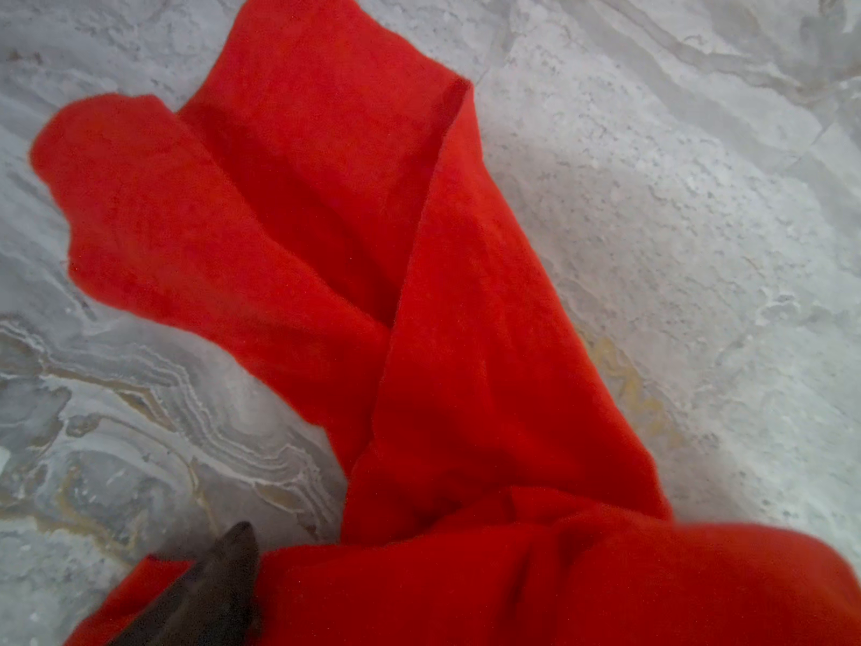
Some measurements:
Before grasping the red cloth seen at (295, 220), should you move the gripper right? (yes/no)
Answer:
no
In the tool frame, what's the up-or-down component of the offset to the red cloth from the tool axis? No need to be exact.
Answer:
up by 6 cm
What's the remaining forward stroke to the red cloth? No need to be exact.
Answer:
6 cm
